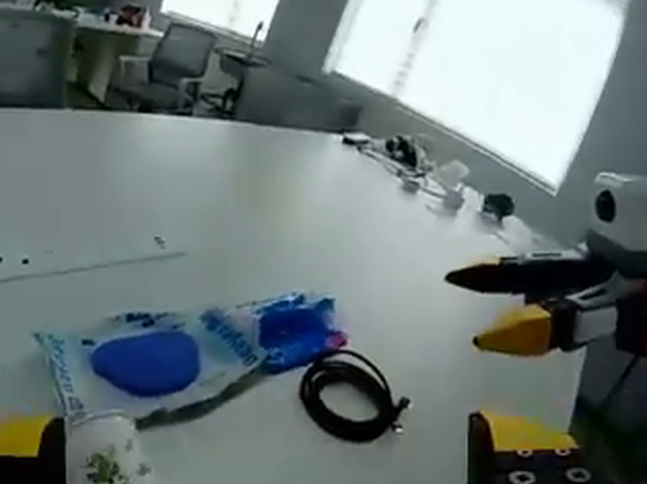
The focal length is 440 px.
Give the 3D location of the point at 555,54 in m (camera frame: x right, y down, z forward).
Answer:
(1.315, -1.005, 1.995)

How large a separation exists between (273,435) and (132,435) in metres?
0.152

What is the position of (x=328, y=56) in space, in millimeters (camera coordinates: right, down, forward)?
(60, -1274, 2811)

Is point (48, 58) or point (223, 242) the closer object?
point (223, 242)

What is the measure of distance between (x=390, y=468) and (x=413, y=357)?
210 millimetres

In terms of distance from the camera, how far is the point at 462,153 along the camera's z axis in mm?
2380

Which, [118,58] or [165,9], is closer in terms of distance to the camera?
[118,58]

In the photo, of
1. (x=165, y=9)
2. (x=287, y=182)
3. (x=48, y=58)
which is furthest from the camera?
(x=165, y=9)

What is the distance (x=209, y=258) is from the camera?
0.593 m

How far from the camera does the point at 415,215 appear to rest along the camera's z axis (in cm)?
117.6

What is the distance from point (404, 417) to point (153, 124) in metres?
0.904

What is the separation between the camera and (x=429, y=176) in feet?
5.560

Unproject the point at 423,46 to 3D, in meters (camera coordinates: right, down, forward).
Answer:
(0.647, -1.194, 2.449)

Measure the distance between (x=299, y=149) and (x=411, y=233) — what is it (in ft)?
1.584

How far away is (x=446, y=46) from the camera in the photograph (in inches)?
93.28

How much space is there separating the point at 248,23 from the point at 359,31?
43.36 inches

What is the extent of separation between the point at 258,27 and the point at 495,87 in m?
1.920

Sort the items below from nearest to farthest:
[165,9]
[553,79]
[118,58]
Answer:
[553,79]
[118,58]
[165,9]

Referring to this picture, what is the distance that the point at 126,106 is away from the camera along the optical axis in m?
3.046

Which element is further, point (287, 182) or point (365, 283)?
point (287, 182)

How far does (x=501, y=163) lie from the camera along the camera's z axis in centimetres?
225.1

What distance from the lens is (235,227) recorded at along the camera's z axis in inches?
27.80

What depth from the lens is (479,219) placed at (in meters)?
1.462
